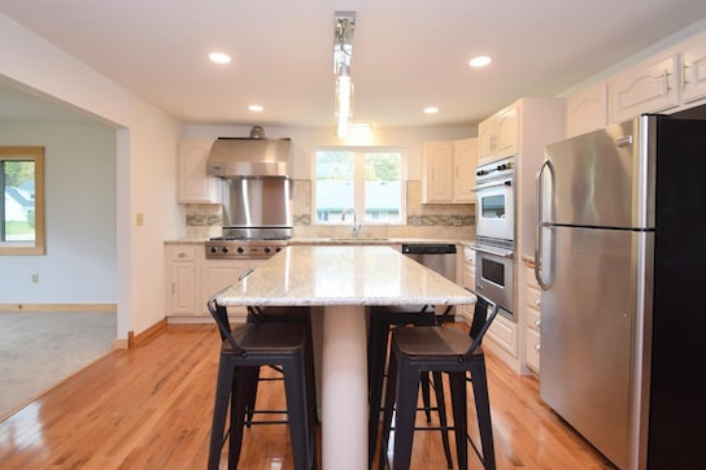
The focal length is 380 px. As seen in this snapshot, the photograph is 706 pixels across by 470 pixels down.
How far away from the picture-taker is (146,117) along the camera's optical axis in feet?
11.4

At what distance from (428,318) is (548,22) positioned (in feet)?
5.61

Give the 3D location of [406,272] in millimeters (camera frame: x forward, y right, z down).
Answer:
(1728, 242, 165)

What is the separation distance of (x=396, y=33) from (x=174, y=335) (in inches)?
130

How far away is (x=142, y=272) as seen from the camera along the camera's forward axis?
3.45 meters

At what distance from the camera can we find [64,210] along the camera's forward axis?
441 centimetres

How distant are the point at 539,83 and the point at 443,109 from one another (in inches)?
38.3

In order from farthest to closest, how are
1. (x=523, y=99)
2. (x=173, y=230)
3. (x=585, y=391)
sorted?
1. (x=173, y=230)
2. (x=523, y=99)
3. (x=585, y=391)

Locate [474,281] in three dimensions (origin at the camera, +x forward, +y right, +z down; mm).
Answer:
(3612, 1138, 428)

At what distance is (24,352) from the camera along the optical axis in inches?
125

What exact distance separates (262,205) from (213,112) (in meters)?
1.15

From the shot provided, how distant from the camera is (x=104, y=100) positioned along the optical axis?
2.83 metres

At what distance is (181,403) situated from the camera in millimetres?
2373

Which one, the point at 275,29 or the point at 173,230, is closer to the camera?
the point at 275,29

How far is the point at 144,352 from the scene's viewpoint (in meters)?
3.23

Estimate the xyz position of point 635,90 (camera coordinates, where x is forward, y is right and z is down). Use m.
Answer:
(2.11, 1.56, -0.81)

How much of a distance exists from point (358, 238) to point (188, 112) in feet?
7.60

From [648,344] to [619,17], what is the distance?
165 centimetres

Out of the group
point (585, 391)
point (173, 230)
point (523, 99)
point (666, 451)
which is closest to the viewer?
point (666, 451)

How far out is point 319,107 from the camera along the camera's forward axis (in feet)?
11.9

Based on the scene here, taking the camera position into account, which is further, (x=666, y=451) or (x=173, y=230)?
(x=173, y=230)

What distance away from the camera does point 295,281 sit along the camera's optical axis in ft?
4.83
